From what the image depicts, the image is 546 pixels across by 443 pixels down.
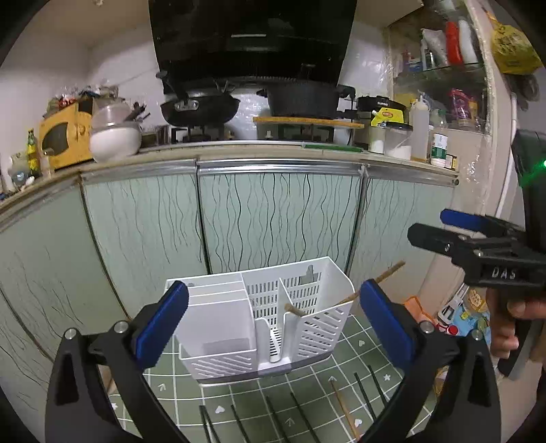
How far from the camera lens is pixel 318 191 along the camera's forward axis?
55.0 centimetres

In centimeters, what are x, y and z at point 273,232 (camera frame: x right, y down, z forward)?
(0.3, 1.8, 59.3)

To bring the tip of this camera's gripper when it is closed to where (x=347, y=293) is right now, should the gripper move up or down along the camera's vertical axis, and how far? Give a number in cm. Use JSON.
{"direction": "down", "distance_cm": 5.7}

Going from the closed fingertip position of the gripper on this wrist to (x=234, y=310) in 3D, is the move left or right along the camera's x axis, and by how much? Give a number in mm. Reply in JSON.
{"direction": "left", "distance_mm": 44}

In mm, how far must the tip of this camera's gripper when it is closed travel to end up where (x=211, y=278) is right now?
159

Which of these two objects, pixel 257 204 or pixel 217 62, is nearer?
pixel 257 204

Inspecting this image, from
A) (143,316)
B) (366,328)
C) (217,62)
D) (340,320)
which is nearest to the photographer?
(143,316)

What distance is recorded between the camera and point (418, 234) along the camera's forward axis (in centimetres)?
13.4

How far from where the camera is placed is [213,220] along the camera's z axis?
567mm

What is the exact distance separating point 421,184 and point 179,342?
2.431 feet

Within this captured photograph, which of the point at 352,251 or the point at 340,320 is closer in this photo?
the point at 340,320

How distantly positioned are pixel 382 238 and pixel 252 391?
567 millimetres

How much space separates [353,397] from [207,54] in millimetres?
1239

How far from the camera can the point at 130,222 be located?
547mm

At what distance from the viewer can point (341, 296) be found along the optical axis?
278 mm

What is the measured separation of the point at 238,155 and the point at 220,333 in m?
0.414

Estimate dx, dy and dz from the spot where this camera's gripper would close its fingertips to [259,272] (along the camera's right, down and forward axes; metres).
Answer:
(-0.018, 0.029, 0.155)

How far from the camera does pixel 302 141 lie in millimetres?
741

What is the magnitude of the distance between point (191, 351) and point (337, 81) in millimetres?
1150

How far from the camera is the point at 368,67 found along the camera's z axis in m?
0.845

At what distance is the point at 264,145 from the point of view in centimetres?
56.0

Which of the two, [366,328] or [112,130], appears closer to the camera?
[366,328]

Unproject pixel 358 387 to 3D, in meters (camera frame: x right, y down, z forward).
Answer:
(0.148, 0.279, 0.258)

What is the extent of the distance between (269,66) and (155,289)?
3.538 feet

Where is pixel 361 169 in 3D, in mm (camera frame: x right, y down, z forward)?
(244, -156, 527)

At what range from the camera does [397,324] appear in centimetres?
6.7

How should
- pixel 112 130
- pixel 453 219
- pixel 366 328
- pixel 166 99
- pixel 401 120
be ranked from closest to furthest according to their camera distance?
pixel 453 219, pixel 366 328, pixel 112 130, pixel 401 120, pixel 166 99
